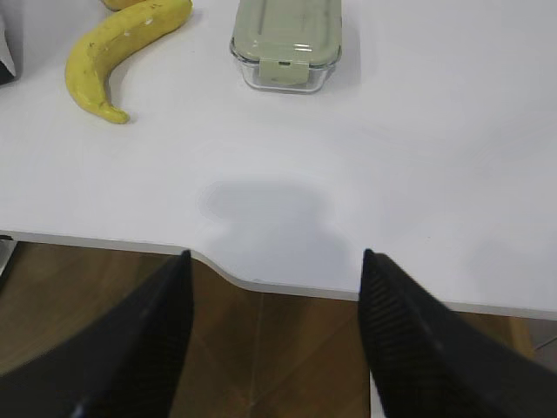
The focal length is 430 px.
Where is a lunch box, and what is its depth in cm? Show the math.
Location: (287, 39)
Opposite edges: (230, 47), (341, 47)
Span in pixels = 341 − 230 = 111 px
Physical span ≈ 10.5 cm
Depth = focal length × physical span / span in pixels = 430 × 10.5 / 111 = 40.7 cm
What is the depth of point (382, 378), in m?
0.10
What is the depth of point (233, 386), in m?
1.02
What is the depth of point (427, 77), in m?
0.46
